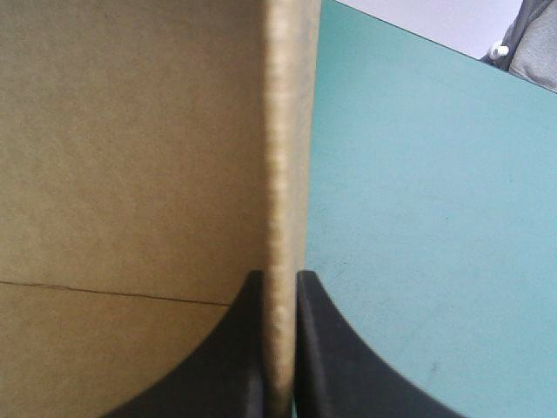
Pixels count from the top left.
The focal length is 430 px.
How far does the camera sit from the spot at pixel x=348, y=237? around 43.6 cm
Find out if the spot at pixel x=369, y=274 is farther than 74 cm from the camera nope
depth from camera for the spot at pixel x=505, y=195 around 46.1 cm
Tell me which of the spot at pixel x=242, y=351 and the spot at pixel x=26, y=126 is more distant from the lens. the spot at pixel x=26, y=126
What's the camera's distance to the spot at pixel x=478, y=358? around 39.4 cm
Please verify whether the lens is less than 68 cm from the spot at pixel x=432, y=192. yep
